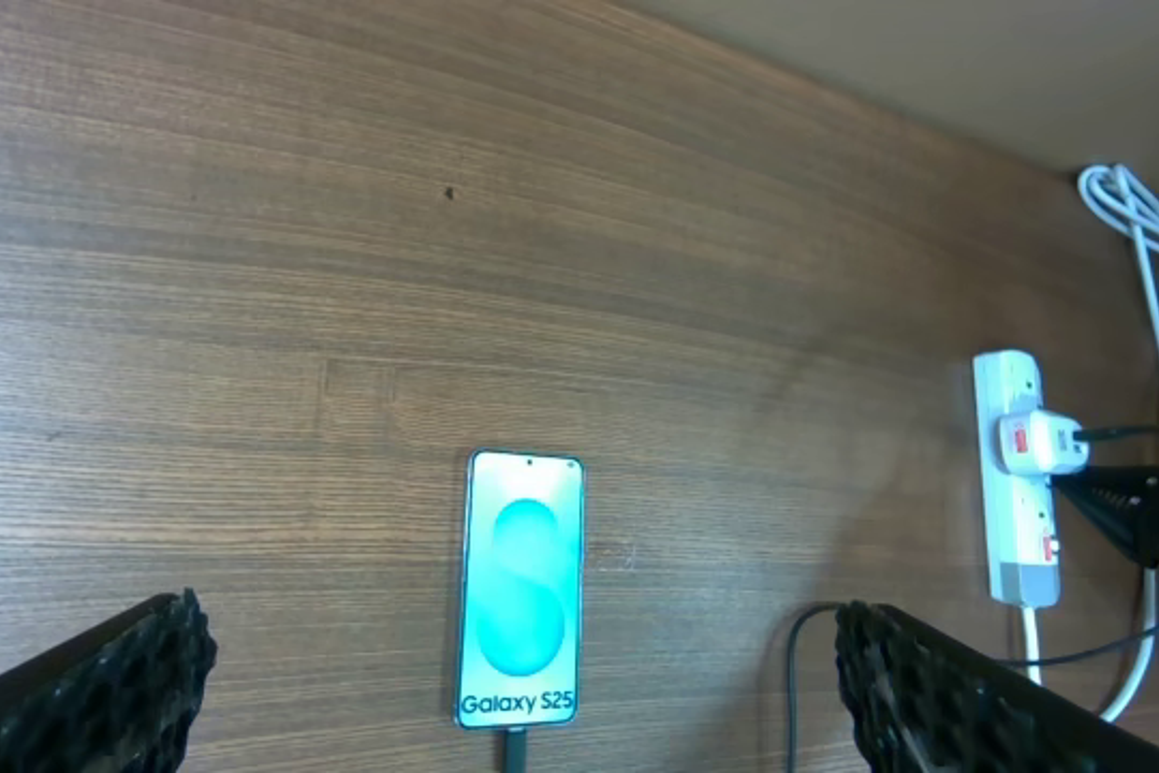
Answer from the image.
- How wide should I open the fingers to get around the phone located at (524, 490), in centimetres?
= 6.8
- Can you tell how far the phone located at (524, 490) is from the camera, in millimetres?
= 389
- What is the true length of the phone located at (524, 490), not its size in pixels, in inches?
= 5.6
